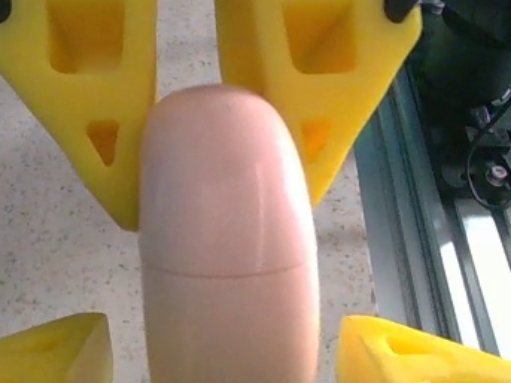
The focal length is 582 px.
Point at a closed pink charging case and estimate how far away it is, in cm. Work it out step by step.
Location: (226, 269)
Endpoints: (142, 276), (316, 265)
Apparent size = √((316 − 142)² + (276 − 265)²) = 174 px
Physical size ≈ 2.0 cm
Distance = focal length × physical size ÷ apparent size = 582 × 2.0 ÷ 174 = 6.7 cm
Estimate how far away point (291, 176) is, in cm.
6.9
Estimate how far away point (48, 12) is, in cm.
7.7
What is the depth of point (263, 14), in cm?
8.0
